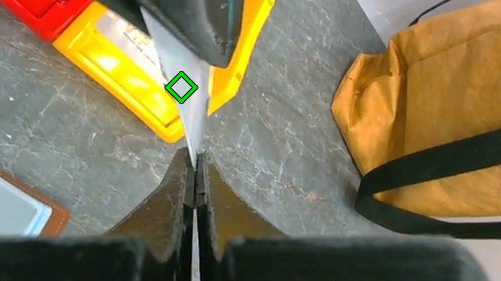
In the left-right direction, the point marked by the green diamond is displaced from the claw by 0.3 cm to the left.
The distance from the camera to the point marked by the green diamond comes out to 11.4 cm.
